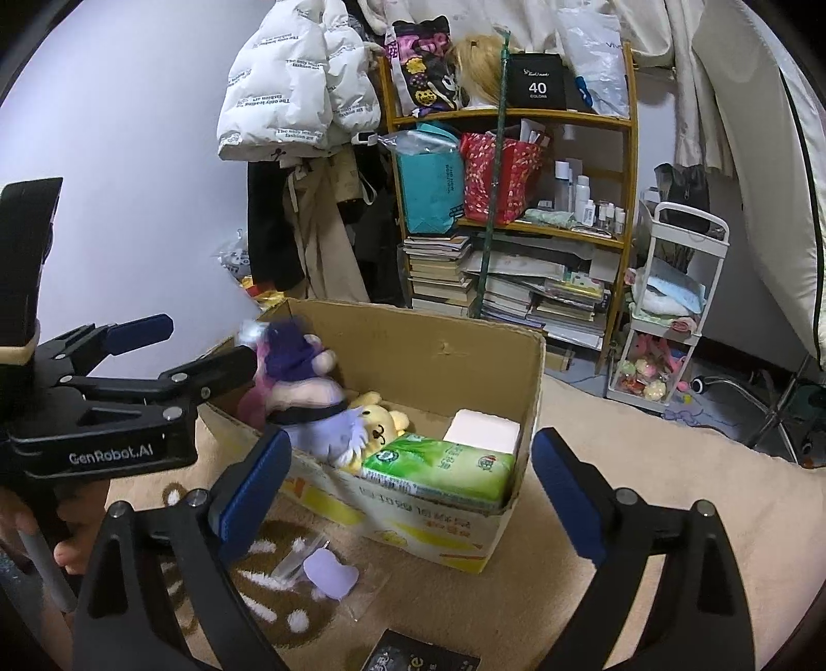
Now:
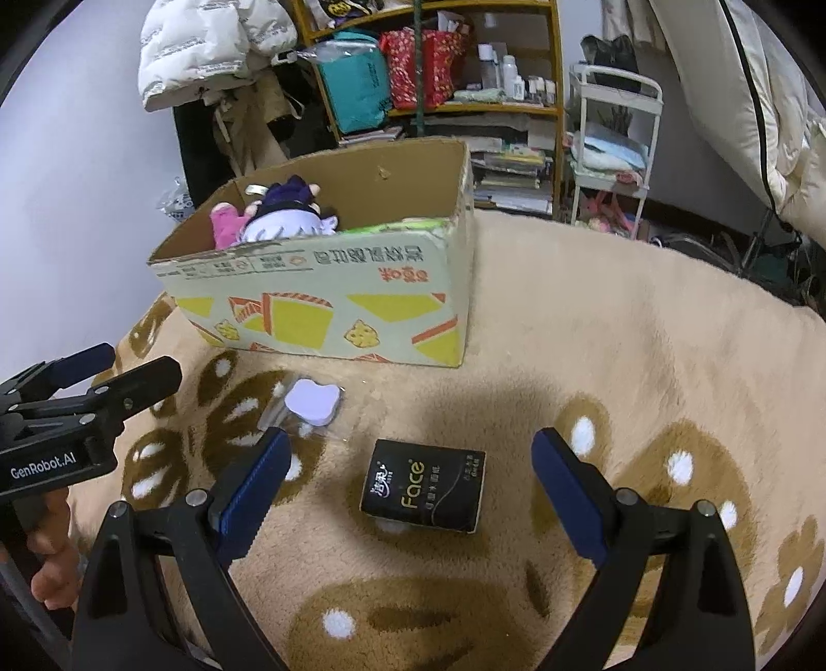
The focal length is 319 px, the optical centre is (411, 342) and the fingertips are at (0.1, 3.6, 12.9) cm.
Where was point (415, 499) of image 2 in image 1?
out of view
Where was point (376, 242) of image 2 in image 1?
[427, 507]
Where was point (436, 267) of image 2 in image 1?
[481, 534]
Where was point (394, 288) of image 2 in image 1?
[434, 530]
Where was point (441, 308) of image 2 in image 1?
[476, 550]
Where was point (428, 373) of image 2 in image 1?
[447, 574]
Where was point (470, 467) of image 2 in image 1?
[464, 669]
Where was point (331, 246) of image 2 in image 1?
[379, 492]
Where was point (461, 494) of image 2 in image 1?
out of view
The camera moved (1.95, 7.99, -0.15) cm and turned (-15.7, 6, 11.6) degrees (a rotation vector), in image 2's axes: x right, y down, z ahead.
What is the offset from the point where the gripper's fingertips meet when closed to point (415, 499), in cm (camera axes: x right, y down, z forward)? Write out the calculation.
Match in image 1: out of view, so can't triangulate
Depth ≈ 15.5 cm
Right of the camera ≈ 0.2 cm
Down from the camera ≈ 8.3 cm
Offset = (right, down, depth) - fingertips = (0.2, 8.3, 15.5) - (0.1, 3.6, 12.9) = (0.1, 4.7, 2.6) cm
If I closed now, would that point be between the fingertips? no
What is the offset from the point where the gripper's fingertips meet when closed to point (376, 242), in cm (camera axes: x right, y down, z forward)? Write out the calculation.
Match in image 1: (427, 507)
Lens distortion: too large to triangulate
Depth ≈ 14.1 cm
Right of the camera ≈ -1.6 cm
Down from the camera ≈ -4.6 cm
Offset = (right, down, depth) - fingertips = (-1.6, -4.6, 14.1) - (0.1, 3.6, 12.9) = (-1.7, -8.2, 1.2) cm
If I closed now, would that point be between the fingertips? no
